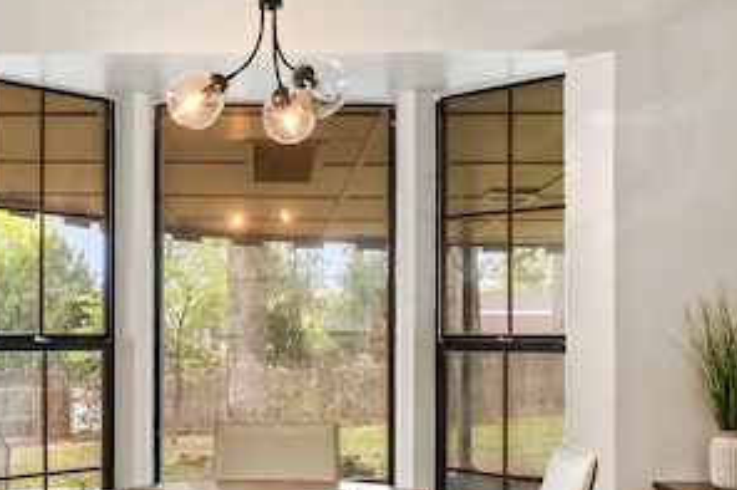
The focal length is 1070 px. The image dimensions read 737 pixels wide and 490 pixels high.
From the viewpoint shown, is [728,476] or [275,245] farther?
[275,245]

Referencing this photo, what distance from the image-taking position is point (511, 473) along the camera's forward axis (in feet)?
12.2

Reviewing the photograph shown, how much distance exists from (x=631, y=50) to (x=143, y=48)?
1540 mm

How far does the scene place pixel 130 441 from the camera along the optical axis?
377 centimetres

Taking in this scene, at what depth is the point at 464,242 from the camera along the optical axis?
3.90 m

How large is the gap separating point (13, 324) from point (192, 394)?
0.71 m

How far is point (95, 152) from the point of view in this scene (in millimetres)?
3832

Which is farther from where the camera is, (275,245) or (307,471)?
(275,245)

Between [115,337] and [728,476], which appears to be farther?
[115,337]

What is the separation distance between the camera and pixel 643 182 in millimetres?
3495

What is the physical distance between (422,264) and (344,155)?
50cm

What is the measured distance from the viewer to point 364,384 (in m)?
3.96

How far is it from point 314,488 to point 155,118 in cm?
172

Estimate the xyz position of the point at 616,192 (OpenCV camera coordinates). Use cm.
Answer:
(76, -16, 349)

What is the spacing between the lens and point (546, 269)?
3722 millimetres

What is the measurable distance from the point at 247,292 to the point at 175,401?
0.48 meters

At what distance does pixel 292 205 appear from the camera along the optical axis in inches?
156

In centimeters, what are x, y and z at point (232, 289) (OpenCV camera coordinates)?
(-50, 17, 392)

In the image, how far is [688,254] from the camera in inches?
137

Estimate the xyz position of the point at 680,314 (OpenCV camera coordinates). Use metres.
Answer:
(0.96, 0.22, 3.47)

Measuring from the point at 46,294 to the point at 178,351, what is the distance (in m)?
0.54
